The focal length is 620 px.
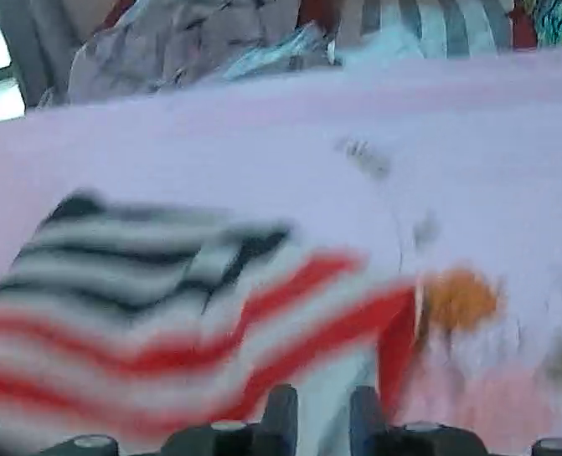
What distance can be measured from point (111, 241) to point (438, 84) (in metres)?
0.277

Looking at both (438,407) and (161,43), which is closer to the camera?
(438,407)

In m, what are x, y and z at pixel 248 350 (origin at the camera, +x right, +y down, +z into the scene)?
(-0.014, 0.051, 0.256)

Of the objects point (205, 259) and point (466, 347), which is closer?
point (466, 347)

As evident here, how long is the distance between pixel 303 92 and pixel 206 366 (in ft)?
1.028

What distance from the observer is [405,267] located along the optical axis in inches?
12.83

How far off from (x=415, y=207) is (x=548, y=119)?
0.423 feet

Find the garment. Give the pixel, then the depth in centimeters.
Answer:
[168, 320], 28.2 centimeters

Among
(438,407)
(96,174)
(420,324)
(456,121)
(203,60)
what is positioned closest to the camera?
(438,407)

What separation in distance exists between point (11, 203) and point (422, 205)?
1.102 feet

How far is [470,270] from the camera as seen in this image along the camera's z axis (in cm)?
31.0

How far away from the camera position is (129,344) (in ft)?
0.910

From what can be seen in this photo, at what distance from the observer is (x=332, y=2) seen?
1.600 meters

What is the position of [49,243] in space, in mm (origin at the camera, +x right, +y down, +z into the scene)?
(-143, 8, 367)

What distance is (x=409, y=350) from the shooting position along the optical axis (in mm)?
276

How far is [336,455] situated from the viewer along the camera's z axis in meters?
0.234

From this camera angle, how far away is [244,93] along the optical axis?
537mm

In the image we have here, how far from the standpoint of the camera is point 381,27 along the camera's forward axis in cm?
138.4
